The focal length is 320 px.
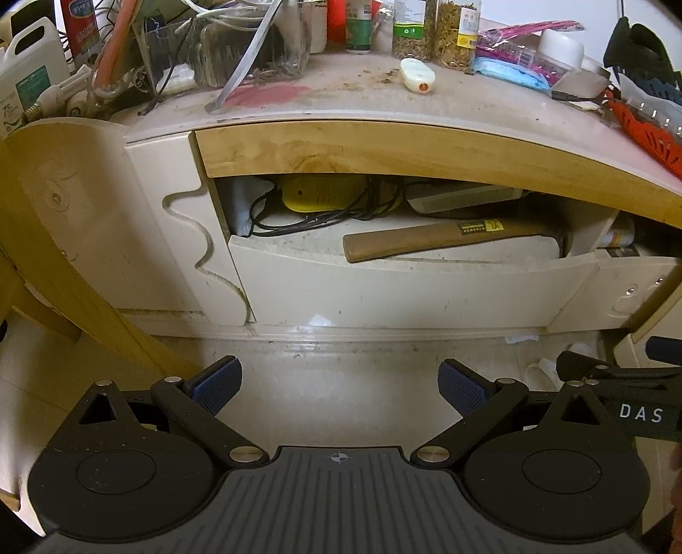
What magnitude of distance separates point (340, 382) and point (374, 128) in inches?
14.22

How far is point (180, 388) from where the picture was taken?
0.094 m

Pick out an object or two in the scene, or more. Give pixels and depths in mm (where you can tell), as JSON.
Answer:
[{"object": "wooden chair", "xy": [64, 273]}, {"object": "wooden handle", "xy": [443, 243], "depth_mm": 345}, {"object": "cream drawer", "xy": [384, 290], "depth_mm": 371}, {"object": "orange cap", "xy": [424, 88], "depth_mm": 232}]

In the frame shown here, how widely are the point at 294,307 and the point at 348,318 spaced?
0.073 m

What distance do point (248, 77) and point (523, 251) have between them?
15.29 inches

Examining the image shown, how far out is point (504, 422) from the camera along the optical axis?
0.240ft

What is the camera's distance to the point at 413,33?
31.7 centimetres

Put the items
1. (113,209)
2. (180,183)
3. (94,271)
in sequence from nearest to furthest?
(180,183) → (113,209) → (94,271)

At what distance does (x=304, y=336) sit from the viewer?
0.480 m

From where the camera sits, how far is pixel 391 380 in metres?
0.463

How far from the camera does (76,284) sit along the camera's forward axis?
0.221 meters

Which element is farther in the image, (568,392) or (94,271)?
(94,271)

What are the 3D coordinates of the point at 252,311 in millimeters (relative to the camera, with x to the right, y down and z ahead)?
(-117, 32, 419)

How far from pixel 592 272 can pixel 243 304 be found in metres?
0.465

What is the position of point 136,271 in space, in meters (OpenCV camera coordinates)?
(-0.286, -0.022, 0.383)

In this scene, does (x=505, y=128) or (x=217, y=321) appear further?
(x=217, y=321)

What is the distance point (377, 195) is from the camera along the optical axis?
359 mm

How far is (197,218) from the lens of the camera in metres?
0.292
